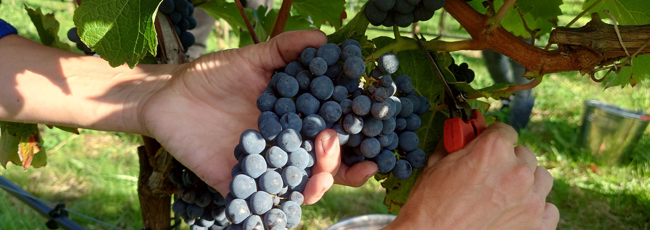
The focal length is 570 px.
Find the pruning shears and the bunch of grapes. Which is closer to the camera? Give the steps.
Pruning shears: pixel (458, 113), depth ≈ 46.2 cm
Bunch of grapes: pixel (387, 121), depth ≈ 41.0 cm
Comparison: 41.0 < 46.2
Answer: bunch of grapes
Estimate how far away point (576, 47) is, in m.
0.401
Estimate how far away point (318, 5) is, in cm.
64.3
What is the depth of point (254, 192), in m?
0.371
